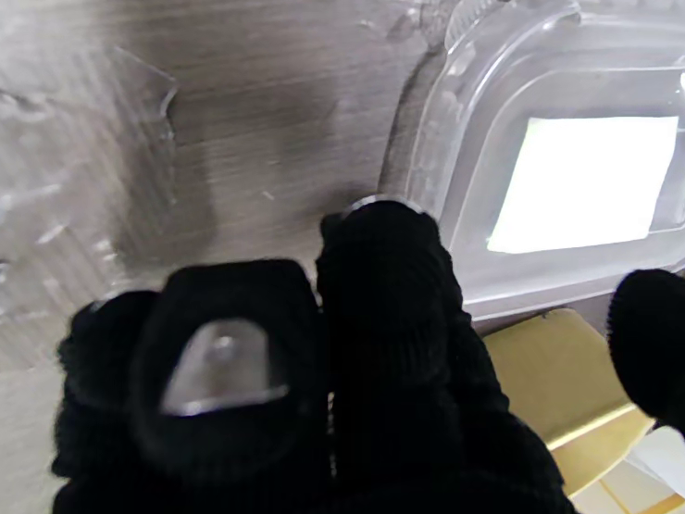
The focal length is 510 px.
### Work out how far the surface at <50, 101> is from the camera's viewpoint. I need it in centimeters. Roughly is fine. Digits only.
10

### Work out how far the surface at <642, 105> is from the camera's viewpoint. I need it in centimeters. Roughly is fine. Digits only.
17

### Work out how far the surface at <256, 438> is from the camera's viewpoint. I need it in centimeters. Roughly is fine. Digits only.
7

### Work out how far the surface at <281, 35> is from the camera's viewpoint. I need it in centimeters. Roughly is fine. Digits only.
11

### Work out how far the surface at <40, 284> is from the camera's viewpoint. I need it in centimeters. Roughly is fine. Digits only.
12

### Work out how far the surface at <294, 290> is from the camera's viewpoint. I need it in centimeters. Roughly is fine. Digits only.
8

